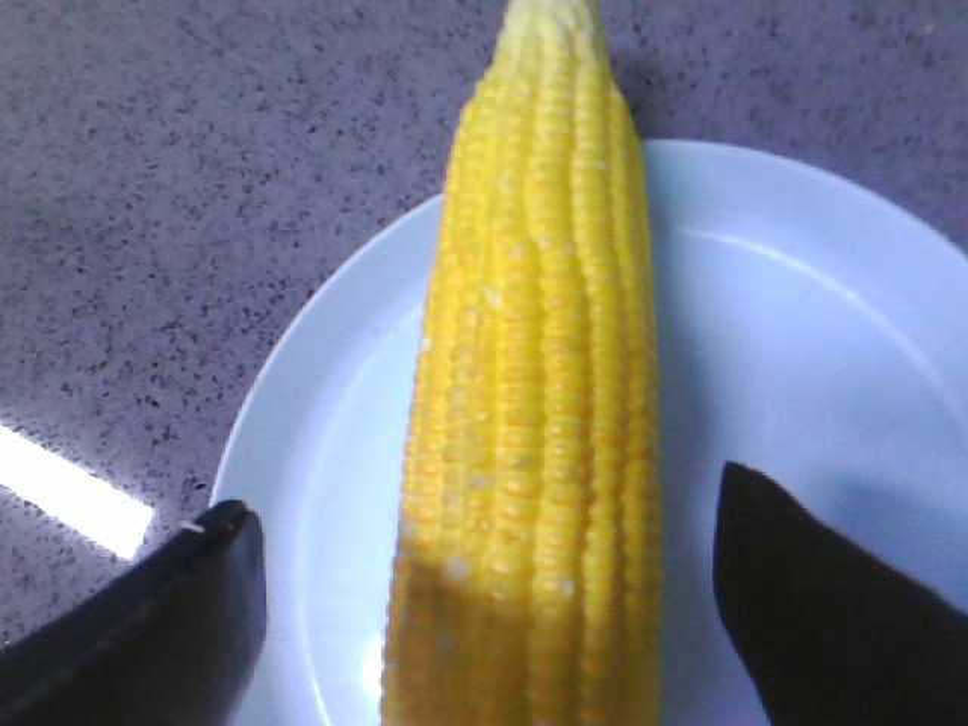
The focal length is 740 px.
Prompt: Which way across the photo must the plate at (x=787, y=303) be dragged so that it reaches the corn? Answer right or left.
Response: left

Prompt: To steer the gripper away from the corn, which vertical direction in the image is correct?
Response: down

